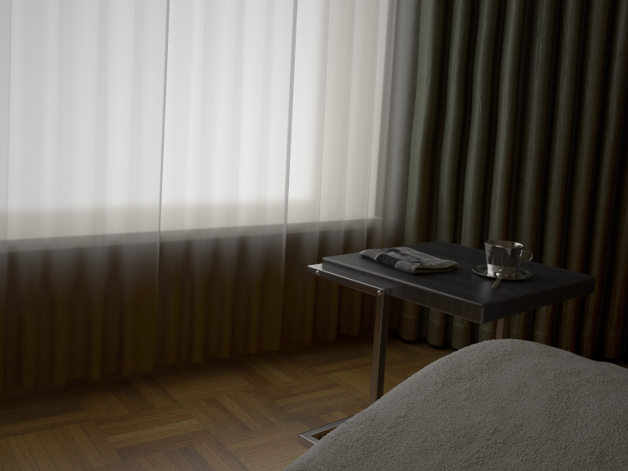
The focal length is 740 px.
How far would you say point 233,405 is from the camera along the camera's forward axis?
2270 mm

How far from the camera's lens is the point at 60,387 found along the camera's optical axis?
91.9 inches

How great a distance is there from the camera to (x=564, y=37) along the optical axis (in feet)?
8.41

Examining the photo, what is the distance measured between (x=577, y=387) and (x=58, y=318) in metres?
1.56

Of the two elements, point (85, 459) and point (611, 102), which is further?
point (611, 102)

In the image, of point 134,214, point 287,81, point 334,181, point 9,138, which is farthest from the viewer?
point 334,181

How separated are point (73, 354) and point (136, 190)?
53 cm

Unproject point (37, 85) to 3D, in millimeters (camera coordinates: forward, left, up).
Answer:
(2054, 771, 419)

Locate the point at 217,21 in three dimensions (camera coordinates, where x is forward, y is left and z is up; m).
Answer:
(2.31, 0.31, 0.68)

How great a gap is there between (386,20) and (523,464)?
1.99 metres

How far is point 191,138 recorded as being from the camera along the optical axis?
237 cm

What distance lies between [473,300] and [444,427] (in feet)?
1.70

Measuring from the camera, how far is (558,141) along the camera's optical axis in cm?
262

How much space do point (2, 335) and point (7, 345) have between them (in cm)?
7

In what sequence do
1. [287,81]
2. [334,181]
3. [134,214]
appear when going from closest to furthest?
1. [134,214]
2. [287,81]
3. [334,181]

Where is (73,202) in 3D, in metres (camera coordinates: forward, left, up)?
(2.18, 0.71, 0.10)

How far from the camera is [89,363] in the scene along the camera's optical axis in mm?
2289

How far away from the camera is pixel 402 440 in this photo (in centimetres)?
115

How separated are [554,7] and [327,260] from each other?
4.38 ft

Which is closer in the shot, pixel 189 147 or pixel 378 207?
pixel 189 147

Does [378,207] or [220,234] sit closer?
[220,234]

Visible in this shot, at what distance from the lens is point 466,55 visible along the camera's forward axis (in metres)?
2.65

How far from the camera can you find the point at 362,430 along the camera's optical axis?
3.93ft
